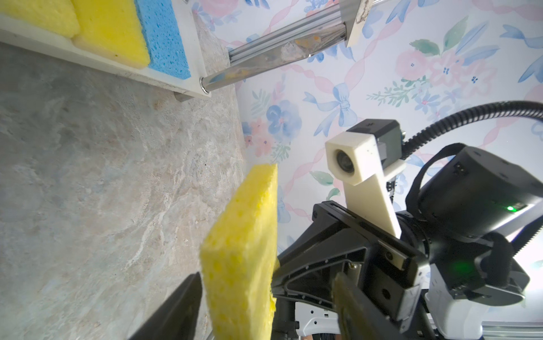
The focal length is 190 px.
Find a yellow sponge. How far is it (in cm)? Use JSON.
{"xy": [110, 36], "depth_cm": 19.2}
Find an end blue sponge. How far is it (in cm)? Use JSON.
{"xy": [155, 11], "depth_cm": 26.5}
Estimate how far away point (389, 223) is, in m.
0.15
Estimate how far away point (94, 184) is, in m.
0.23
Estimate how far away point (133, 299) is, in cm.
25.1
